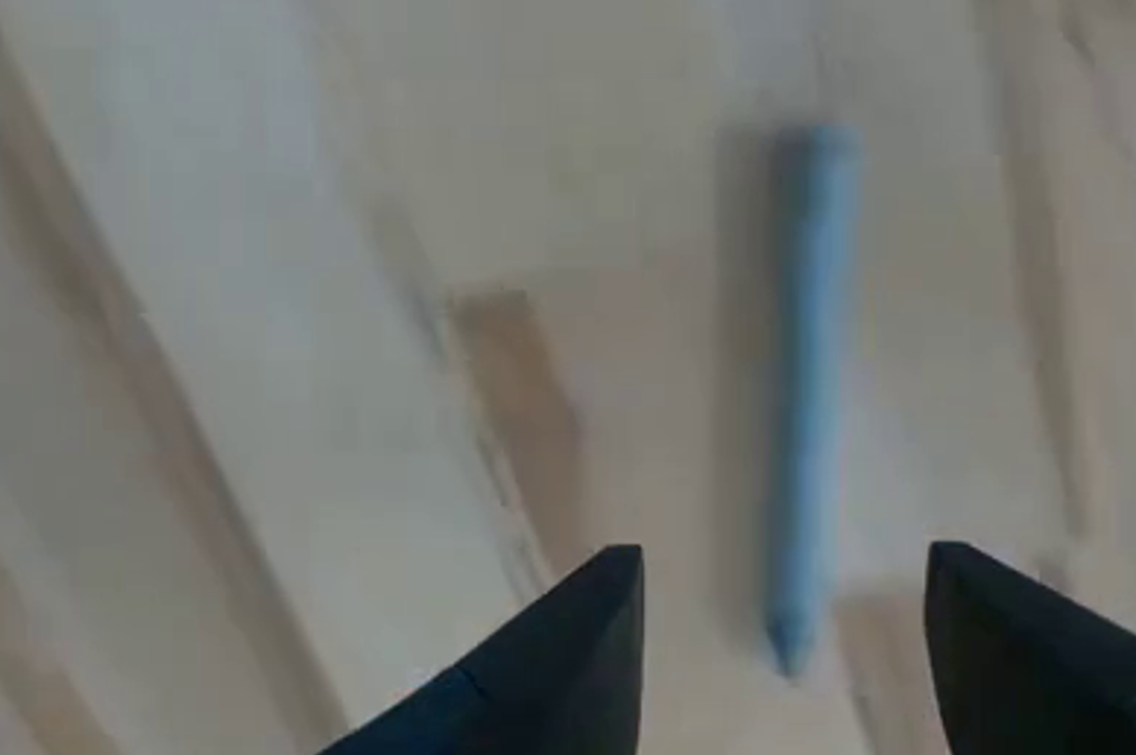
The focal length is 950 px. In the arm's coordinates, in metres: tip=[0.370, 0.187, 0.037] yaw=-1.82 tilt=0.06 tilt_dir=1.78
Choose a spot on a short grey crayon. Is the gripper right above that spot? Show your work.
Short grey crayon: pixel (803, 343)
Spot straight below the gripper: (790, 442)
Gap right in the picture ≈ 0.001 m
Gap up in the picture ≈ 0.016 m
Picture right, in the arm's axes = (cos(yaw), sin(yaw)) = (cos(-1.82), sin(-1.82)) = (-0.247, -0.969)
Picture up, in the arm's axes = (-sin(yaw), cos(yaw)) = (0.969, -0.247)
Move = gap right × picture right + gap up × picture up = 0.001 × (-0.247, -0.969) + 0.016 × (0.969, -0.247) = (0.015, -0.005) m
New position = tip + move = (0.370, 0.187) + (0.015, -0.005) = (0.385, 0.182) m
Distance to move = √(0.015² + (-0.005)²) = 0.016 m
Lined up (within 0.02 m)? 0.016 < 0.02, so yes
